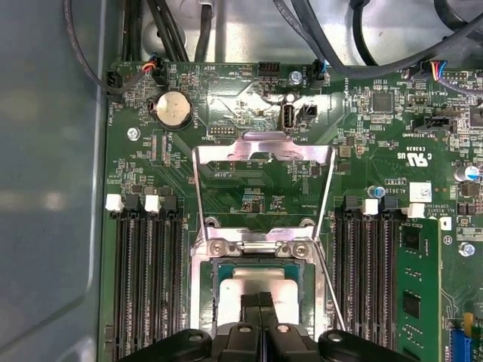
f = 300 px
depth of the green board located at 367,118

I'd say 17.6 cm.

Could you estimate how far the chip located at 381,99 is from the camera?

17.6 cm from the camera.

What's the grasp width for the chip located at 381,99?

1.2 cm, roughly.

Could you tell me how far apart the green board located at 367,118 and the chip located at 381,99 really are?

That's roughly 1.4 cm.

